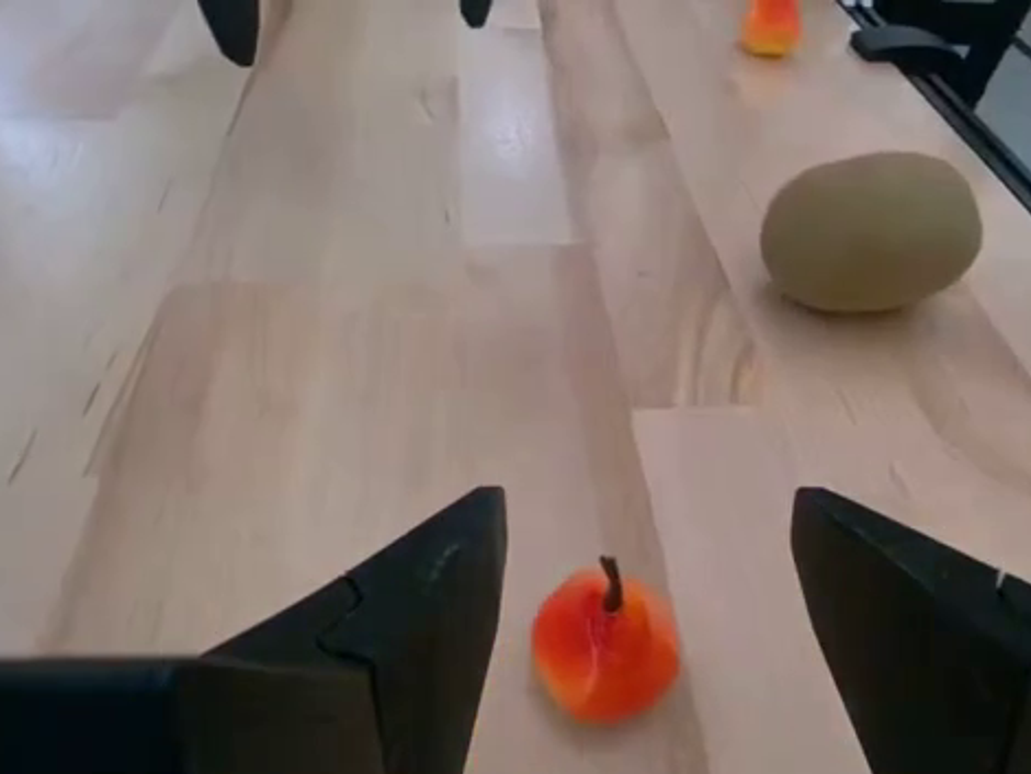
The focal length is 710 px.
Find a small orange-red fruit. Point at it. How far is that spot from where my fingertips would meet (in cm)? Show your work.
Where the fingertips would meet: pixel (655, 525), depth ≈ 11.0 cm
Small orange-red fruit: pixel (606, 643), depth ≈ 14.3 cm
Ahead = object depth - fingertip depth = 14.3 - 11.0 = 3.3 cm
Right of the fingertips ≈ -0.7 cm
Down from the fingertips ≈ 3.0 cm
Distance = √(ahead² + right² + down²) = √(3.3² + (-0.7)² + 3.0²) = 4.5 cm
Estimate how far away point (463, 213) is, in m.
0.264
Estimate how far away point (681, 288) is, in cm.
24.7
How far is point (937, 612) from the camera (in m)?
0.070
